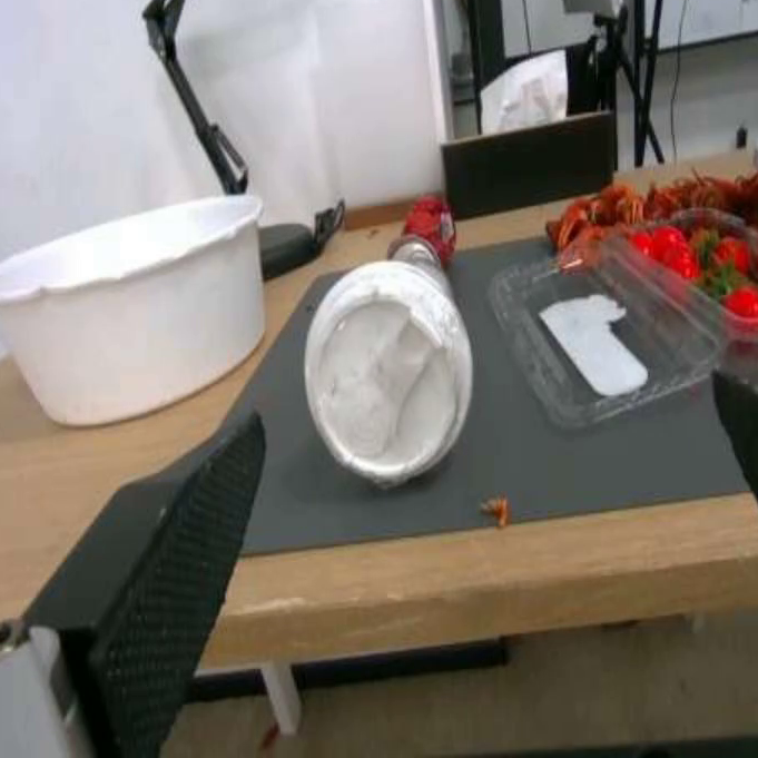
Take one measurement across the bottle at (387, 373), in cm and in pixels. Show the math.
True span ~ 8.7 cm
Edges: (305, 387), (472, 359)
Apparent span = sqrt((472 - 305)**2 + (387 - 359)**2) = 169 px
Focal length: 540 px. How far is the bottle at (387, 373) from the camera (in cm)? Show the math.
Depth = focal length * true span / apparent span = 540 * 8.7 / 169 = 27.8 cm
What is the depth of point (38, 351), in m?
0.410
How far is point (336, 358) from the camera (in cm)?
27.4
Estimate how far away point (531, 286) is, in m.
0.481
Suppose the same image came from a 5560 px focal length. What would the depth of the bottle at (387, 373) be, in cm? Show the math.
Depth = focal length * true span / apparent span = 5560 * 8.7 / 169 = 286.2 cm
